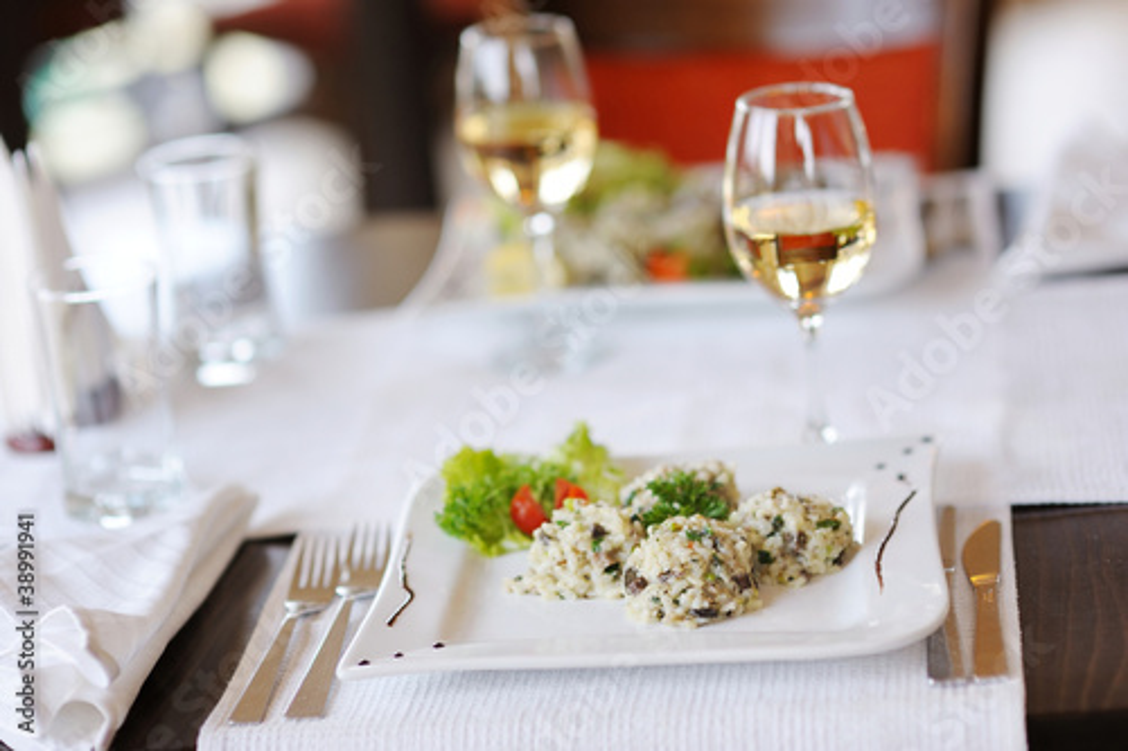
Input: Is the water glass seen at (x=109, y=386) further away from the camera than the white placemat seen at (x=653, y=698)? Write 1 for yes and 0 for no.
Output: 1
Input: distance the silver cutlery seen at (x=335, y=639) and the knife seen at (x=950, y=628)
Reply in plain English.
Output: The distance of the silver cutlery seen at (x=335, y=639) from the knife seen at (x=950, y=628) is about 273 mm.
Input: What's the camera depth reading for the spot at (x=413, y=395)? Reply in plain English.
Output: The distance between the lens and the spot at (x=413, y=395) is 1346 mm.
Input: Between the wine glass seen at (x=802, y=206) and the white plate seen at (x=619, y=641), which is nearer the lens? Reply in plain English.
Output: Out of the white plate seen at (x=619, y=641) and the wine glass seen at (x=802, y=206), closest to the camera is the white plate.
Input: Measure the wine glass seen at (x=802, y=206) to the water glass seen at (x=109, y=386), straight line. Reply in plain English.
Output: The distance of the wine glass seen at (x=802, y=206) from the water glass seen at (x=109, y=386) is about 412 mm.
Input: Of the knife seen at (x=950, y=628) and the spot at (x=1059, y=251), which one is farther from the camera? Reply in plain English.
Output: Ranking the spot at (x=1059, y=251) and the knife seen at (x=950, y=628) by depth, the farther comes out as the spot at (x=1059, y=251).
